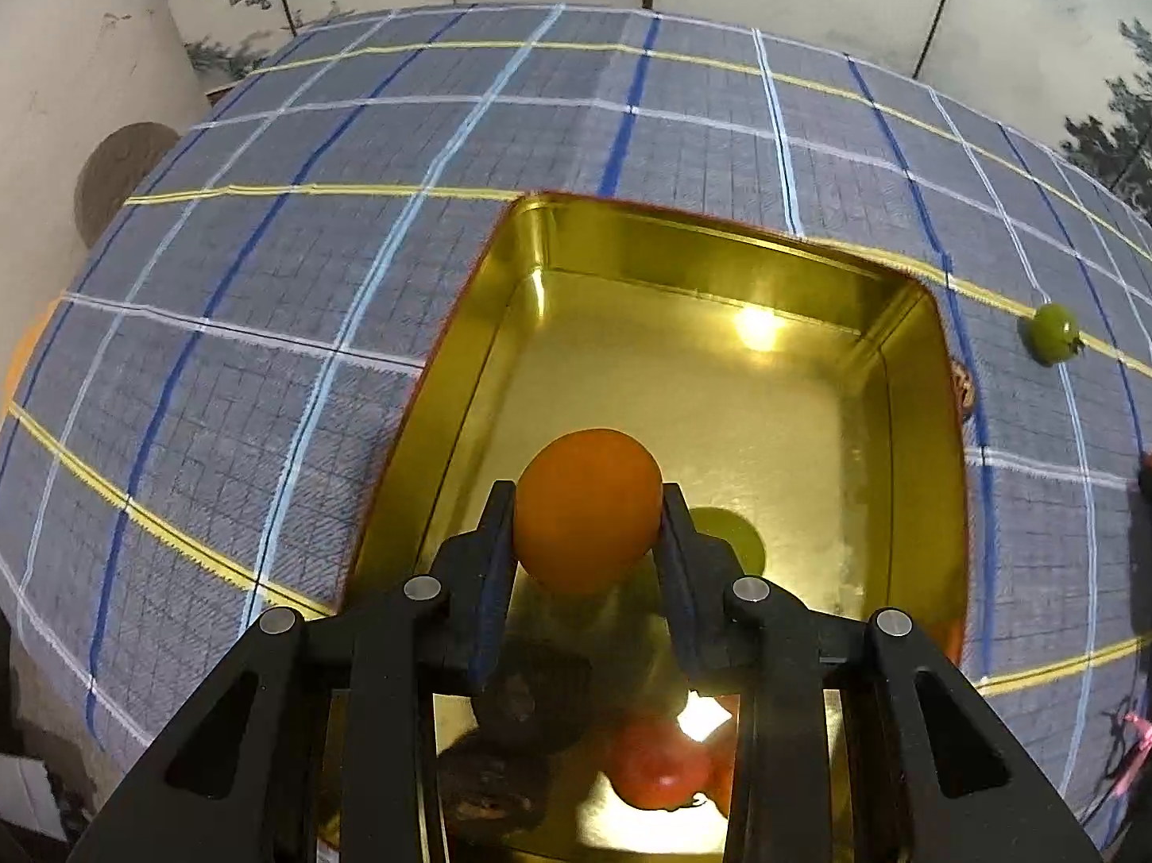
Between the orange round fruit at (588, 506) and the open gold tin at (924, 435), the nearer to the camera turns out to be the orange round fruit.
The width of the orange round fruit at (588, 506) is 1.3 inches.
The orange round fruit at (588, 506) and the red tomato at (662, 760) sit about 3.4 inches from each other.
